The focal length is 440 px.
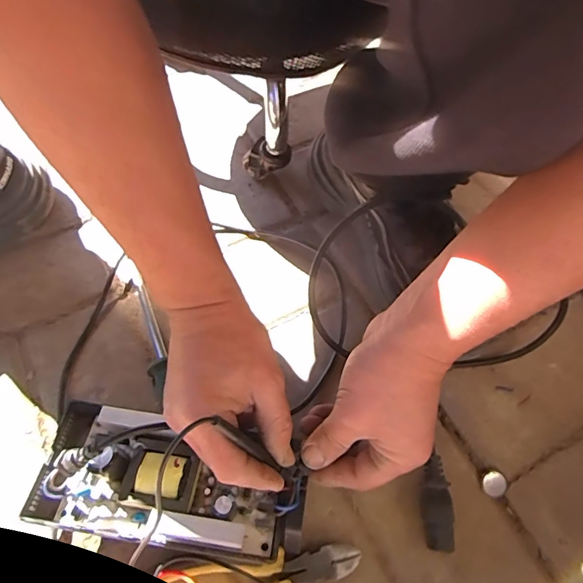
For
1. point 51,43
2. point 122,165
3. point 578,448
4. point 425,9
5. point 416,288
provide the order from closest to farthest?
point 425,9, point 51,43, point 122,165, point 416,288, point 578,448

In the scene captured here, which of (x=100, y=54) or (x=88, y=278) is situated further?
(x=88, y=278)

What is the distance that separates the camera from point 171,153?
25.0 centimetres

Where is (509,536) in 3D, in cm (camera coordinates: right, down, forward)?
(16.1, 18.0, 32.6)

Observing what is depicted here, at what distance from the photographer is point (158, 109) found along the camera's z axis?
24.1 centimetres

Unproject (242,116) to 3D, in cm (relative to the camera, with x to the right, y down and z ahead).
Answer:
(-6.9, -24.8, 62.7)

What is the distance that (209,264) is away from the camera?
273mm

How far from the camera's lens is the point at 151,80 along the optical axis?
237 mm

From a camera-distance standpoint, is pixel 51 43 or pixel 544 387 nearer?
pixel 51 43

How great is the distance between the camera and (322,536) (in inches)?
12.82

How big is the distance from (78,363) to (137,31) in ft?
0.901

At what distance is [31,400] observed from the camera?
373 mm

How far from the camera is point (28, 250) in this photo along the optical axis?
44.8cm

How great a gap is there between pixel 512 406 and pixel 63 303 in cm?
41.1

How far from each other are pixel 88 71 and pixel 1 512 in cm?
32.0

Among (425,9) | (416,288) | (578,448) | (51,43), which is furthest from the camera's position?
(578,448)

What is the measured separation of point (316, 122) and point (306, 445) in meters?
0.464

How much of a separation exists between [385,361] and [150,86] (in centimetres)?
20.1

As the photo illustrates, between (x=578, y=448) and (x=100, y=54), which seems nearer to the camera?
(x=100, y=54)

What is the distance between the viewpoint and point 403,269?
1.220 ft

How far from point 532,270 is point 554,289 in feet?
0.046

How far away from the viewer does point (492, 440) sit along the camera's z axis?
35.2cm

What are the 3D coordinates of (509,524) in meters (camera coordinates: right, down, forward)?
(0.162, 0.173, 0.329)
